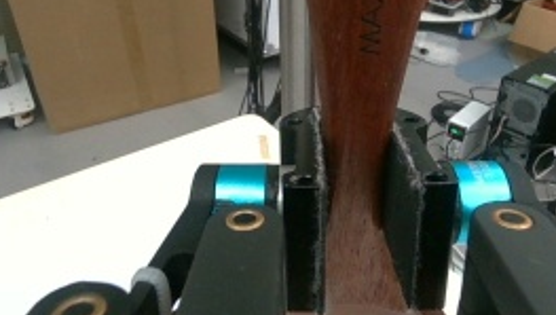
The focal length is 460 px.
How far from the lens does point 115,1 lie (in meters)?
1.708

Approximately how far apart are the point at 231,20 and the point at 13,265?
79.45 inches

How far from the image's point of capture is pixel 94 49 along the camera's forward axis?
176.8 centimetres

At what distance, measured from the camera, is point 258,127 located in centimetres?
71.0

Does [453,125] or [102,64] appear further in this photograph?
[102,64]

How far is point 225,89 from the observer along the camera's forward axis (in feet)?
7.020

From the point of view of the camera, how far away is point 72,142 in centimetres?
181.3

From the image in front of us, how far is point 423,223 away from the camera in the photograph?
0.077 metres

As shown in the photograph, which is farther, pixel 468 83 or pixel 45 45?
pixel 468 83

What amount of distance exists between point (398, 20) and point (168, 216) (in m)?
0.507

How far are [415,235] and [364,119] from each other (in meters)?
0.023

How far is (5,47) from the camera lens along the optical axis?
82.59 inches

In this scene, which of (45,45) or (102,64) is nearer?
(45,45)

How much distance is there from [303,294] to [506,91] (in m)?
1.619

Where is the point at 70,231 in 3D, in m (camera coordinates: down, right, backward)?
(0.082, -0.230, -0.530)

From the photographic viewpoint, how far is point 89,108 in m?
1.881

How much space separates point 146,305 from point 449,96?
2.253 metres

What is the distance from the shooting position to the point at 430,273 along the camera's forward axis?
0.081m

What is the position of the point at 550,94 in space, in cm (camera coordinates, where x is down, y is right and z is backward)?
(-19.7, 85.2, -137.6)

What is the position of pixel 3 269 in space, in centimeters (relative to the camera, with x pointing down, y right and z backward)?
(11.4, -27.9, -48.9)

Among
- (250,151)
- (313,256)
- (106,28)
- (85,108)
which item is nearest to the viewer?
(313,256)

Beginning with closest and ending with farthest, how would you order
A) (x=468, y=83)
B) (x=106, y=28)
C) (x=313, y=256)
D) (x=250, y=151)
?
(x=313, y=256) → (x=250, y=151) → (x=106, y=28) → (x=468, y=83)

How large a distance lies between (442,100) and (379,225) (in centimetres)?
214.8
